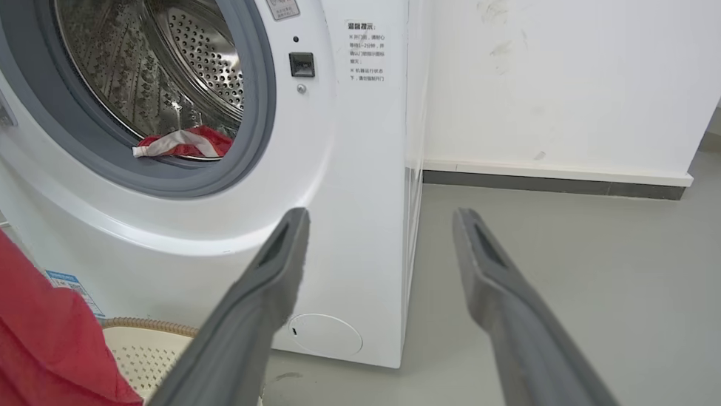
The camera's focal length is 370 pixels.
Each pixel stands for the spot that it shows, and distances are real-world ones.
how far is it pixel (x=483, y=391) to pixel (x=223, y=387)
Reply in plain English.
The segment joining pixel (x=483, y=391) and pixel (x=223, y=387) has a length of 58.8 cm.

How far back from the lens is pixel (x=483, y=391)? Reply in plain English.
The camera sees pixel (x=483, y=391) at a depth of 54.9 cm.

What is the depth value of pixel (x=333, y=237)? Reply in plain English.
The estimated depth of pixel (x=333, y=237) from the camera is 42.5 cm.

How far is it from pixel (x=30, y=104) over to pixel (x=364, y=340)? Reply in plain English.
The estimated distance from pixel (x=364, y=340) to pixel (x=30, y=104) is 52.5 cm.

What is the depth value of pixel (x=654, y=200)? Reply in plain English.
Relative to the camera, pixel (x=654, y=200) sits at a depth of 90.5 cm.

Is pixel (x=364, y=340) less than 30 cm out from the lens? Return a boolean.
false

